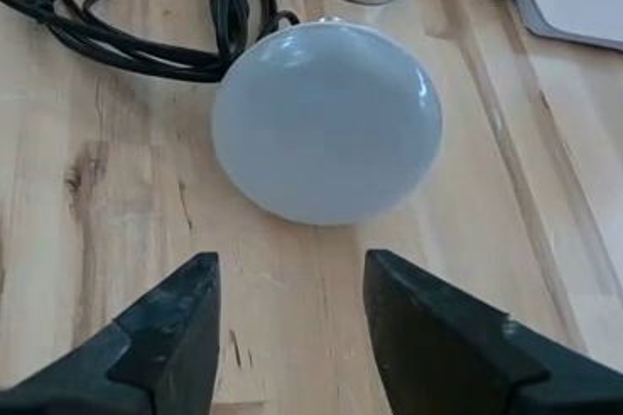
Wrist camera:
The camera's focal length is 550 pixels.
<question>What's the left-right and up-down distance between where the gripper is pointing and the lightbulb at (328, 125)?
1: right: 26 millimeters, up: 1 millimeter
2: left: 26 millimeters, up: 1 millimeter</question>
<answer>1</answer>
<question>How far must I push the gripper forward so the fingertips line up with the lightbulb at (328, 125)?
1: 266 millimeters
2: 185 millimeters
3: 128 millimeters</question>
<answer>3</answer>
